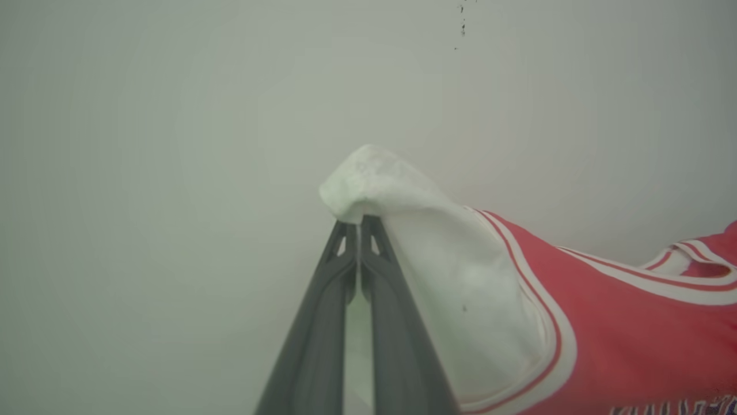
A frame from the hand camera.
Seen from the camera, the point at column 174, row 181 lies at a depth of 297 millimetres.
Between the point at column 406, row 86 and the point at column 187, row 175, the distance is 279 millimetres.
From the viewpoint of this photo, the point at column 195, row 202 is 310 millimetres away.
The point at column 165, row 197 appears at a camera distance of 301 millimetres.
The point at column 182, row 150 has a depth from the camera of 294 millimetres.
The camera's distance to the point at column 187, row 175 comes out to 299 millimetres.
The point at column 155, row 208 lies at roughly 303 millimetres from the camera.
